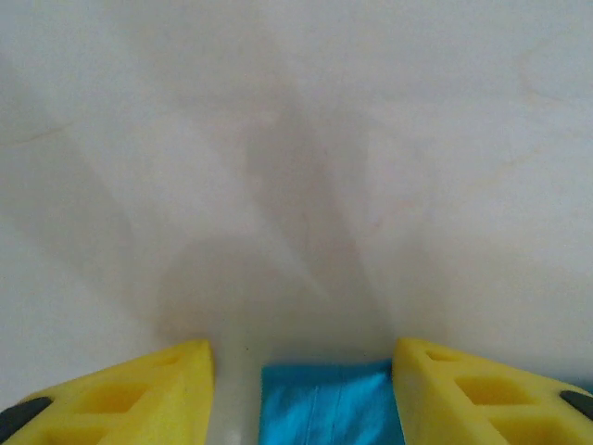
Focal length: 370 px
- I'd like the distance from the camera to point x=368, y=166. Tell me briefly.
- From where the picture was taken, point x=368, y=166 is about 8.6 cm away.
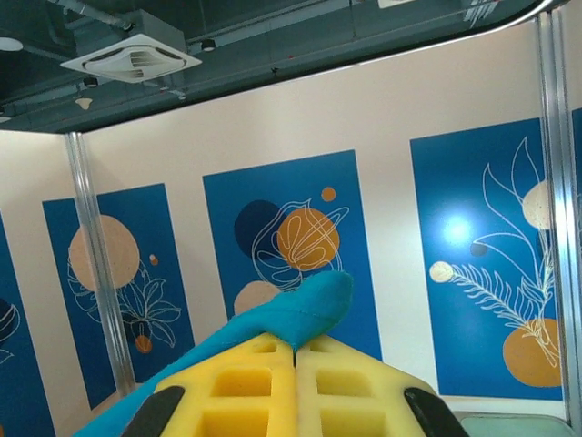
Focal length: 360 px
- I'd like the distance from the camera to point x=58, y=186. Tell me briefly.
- From where the picture was taken, point x=58, y=186 is about 102.1 cm away.
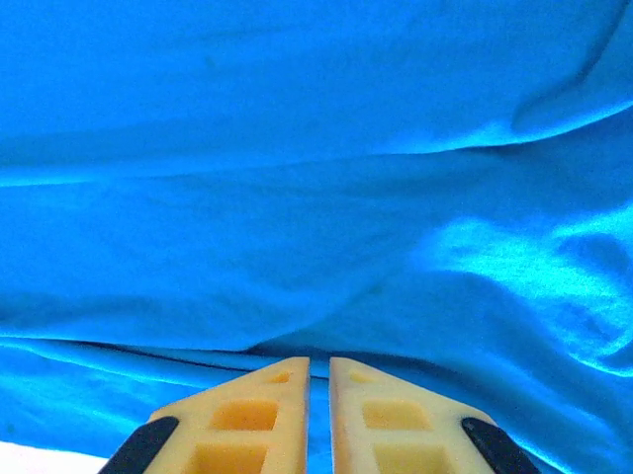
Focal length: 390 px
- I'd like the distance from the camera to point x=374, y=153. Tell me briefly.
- From where the picture was taken, point x=374, y=153 is about 15.6 cm away.
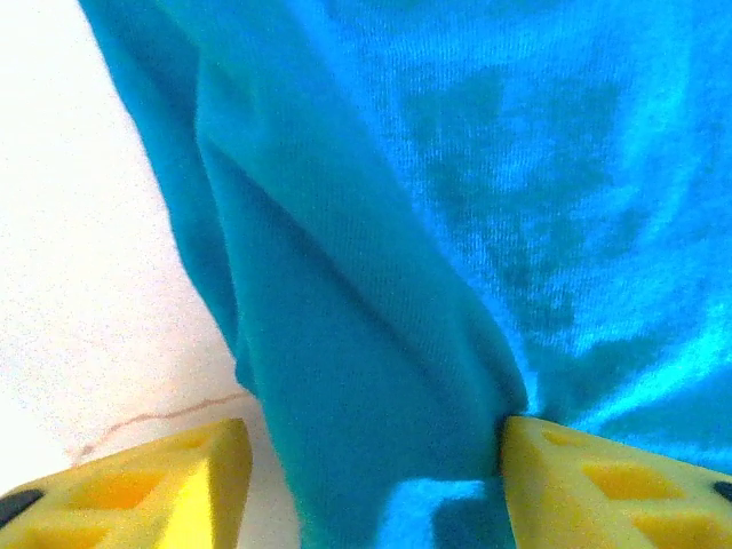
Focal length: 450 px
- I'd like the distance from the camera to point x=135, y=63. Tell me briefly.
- From where the picture was taken, point x=135, y=63 is about 8.3 cm away.
